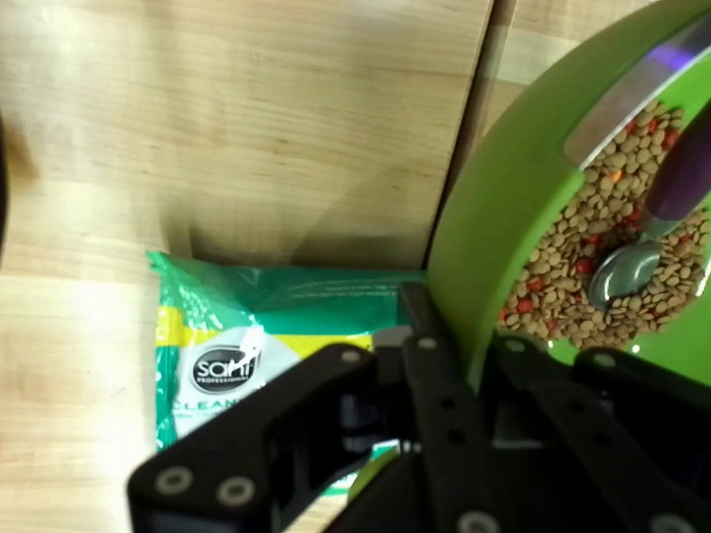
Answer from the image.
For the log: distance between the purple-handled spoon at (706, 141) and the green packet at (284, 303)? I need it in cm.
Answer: 18.4
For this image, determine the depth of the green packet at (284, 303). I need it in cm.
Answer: 26.8
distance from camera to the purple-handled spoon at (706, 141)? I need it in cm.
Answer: 15.2
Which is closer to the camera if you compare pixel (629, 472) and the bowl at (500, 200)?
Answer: pixel (629, 472)
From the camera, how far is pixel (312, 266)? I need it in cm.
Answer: 31.4
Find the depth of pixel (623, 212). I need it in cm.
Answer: 21.3
